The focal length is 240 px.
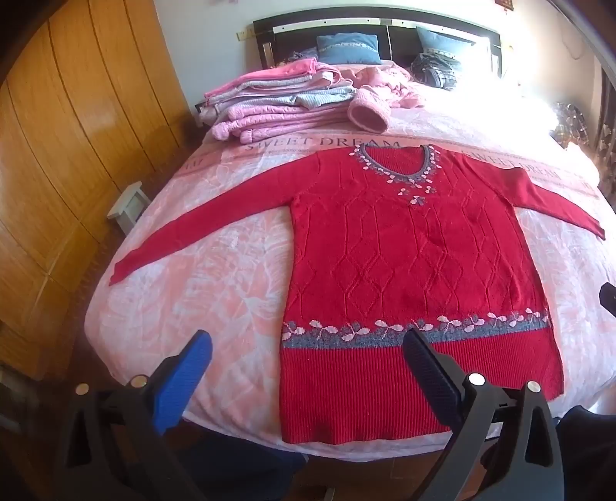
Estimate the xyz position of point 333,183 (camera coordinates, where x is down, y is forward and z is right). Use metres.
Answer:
(-0.151, 0.432, 0.051)

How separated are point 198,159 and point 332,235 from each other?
1.927 feet

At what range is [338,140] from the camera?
54.7cm

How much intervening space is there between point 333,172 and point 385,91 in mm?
600

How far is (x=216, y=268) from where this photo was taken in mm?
349

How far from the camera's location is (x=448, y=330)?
237 millimetres

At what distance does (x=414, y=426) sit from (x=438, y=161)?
50.0cm

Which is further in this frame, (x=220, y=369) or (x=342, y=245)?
(x=342, y=245)

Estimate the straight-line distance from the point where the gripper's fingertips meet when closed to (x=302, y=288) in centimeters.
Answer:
17.4

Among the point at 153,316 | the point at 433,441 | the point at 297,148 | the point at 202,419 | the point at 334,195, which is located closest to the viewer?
the point at 433,441

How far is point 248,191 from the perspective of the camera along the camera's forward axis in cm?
45.2

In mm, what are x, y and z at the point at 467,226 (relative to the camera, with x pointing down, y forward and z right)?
(-59, 322, 262)

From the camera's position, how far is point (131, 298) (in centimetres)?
34.6

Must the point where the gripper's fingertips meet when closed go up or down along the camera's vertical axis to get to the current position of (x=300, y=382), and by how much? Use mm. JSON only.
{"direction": "down", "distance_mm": 94}

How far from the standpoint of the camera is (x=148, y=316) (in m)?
0.315

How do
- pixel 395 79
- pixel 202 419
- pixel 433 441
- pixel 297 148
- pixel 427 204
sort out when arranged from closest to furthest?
pixel 433 441, pixel 202 419, pixel 427 204, pixel 297 148, pixel 395 79

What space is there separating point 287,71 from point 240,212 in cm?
47.7

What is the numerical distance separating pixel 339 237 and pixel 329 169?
0.198m

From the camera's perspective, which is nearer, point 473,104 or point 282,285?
point 282,285

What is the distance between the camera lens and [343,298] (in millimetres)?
287

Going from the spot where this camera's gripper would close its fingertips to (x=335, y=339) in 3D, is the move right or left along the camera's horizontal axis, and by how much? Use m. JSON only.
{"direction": "right", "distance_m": 0.032}

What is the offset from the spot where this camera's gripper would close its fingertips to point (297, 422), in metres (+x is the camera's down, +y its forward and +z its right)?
(0.133, 0.077, -0.010)

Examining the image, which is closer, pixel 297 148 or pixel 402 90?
pixel 297 148

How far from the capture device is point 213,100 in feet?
1.817

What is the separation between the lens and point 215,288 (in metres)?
0.328

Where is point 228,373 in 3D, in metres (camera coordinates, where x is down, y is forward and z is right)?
(0.131, 0.249, -0.094)

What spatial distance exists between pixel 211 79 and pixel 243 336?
2.240 m
